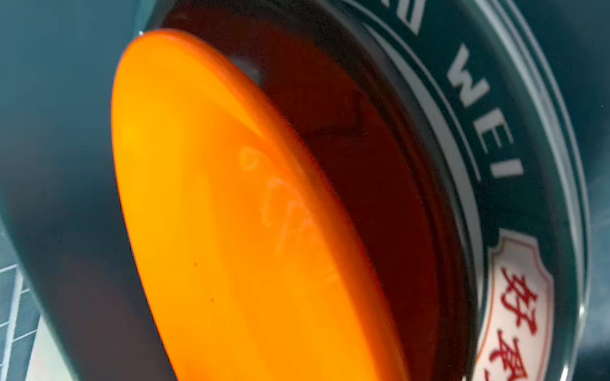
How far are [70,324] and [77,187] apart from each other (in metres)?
0.051

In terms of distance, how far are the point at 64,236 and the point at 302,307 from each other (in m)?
0.116

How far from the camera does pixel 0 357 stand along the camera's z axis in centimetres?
62.6

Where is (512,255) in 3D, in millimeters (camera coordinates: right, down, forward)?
(47, 14, 94)

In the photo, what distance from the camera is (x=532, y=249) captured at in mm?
90

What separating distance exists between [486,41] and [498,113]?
0.56 inches

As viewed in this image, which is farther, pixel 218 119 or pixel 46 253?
pixel 46 253

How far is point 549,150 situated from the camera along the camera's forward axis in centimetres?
8.2

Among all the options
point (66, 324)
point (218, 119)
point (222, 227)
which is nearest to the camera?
point (218, 119)

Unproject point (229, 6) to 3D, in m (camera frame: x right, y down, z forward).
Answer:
(-0.019, -0.047, 0.129)

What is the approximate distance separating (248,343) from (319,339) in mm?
39

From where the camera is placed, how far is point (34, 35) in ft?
0.554

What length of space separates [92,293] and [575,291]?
186 millimetres

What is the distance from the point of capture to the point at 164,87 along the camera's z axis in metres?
0.138

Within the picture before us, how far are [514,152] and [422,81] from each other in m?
0.026

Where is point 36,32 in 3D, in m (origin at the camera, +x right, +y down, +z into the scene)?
(-0.085, -0.049, 0.169)

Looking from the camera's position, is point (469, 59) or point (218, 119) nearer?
point (469, 59)

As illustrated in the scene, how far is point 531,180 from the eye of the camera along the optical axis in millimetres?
87

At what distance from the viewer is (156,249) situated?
0.180m

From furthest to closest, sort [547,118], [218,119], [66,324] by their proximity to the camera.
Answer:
[66,324], [218,119], [547,118]

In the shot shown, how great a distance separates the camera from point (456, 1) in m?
0.086

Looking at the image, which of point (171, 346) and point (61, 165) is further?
point (61, 165)

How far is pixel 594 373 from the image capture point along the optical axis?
0.378ft
